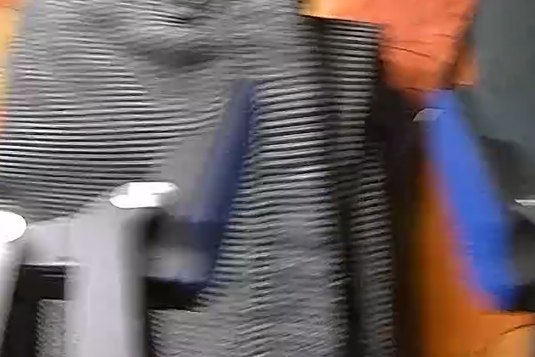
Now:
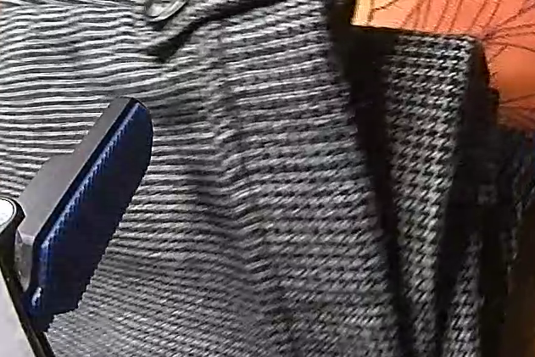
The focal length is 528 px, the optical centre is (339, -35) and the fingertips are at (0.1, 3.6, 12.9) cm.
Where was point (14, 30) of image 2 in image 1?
[51, 12]
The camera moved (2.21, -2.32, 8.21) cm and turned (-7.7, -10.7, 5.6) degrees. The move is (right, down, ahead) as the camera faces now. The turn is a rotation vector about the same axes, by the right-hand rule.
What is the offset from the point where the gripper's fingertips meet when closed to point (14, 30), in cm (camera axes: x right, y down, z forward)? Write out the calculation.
Same point in image 1: (51, 12)
Lens distortion: large, but it has little effect on this depth
With the camera's turn undone = (51, 12) rotated by (7.7, 10.7, -5.6) degrees = (172, -39)
Parallax in x = 172 − 14 = 158 px
Pixels from centre = 172 − 339 = -167 px
Depth = (focal length × move right − pixels from centre × move ahead) ÷ parallax = (528 × 2.21 − (-167) × 8.21) ÷ 158 = (1166.88 − (-1371.07)) ÷ 158 = 2537.95 ÷ 158 = 16.1 cm
Right of the camera ≈ -11.5 cm
Down from the camera ≈ 2.3 cm
Offset = (right, down, depth) − fingertips = (-11.5, 2.3, 16.1) − (0.1, 3.6, 12.9) = (-11.6, -1.3, 3.2) cm
Between the fingers? no
